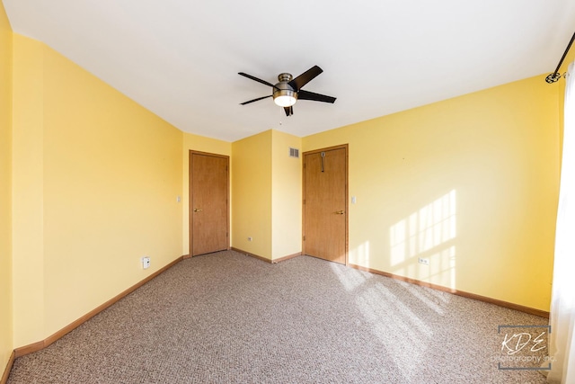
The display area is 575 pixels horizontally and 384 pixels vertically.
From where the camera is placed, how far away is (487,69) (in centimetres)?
206

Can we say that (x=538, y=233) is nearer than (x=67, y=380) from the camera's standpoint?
No

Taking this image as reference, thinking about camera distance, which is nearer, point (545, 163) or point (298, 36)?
point (298, 36)

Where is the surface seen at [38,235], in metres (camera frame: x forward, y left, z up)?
(1.70, 2.03, -0.35)

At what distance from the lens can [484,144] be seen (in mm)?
2439

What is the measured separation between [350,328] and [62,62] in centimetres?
360

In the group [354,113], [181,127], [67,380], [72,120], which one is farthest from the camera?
[181,127]

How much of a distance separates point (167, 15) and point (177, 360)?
2519mm

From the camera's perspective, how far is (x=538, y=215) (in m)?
2.14

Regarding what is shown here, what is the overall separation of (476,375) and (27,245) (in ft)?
11.6

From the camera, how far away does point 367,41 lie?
66.7 inches

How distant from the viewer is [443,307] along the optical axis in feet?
7.72

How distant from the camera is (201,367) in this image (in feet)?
5.07

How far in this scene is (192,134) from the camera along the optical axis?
4.16m

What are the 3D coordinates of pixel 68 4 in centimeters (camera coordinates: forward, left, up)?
(137, 143, 123)

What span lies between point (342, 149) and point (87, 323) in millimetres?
3996

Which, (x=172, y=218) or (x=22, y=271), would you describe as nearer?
(x=22, y=271)

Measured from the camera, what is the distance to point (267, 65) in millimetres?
1954

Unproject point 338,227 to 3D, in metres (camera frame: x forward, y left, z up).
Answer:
(3.83, -0.93, -0.66)

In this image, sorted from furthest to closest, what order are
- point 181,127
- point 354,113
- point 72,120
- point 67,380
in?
1. point 181,127
2. point 354,113
3. point 72,120
4. point 67,380

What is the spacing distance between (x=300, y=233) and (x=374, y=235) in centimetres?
153

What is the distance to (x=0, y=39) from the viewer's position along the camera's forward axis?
141 centimetres

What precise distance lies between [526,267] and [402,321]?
4.83ft
